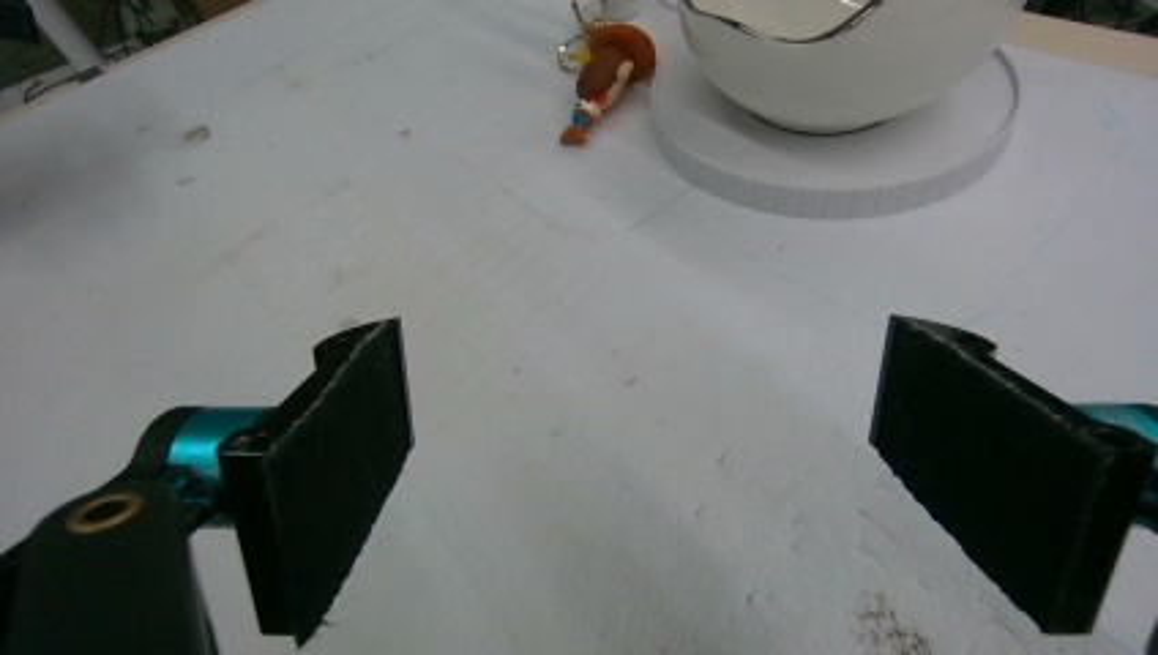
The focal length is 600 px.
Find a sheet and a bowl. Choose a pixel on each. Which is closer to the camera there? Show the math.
Sheet: at (411, 216), depth ~ 29.3 cm
Bowl: at (839, 53), depth ~ 20.9 cm
Comparison: 20.9 < 29.3
Answer: bowl
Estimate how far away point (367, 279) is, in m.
0.27
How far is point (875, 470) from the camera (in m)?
0.18
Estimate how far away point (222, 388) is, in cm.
24.0
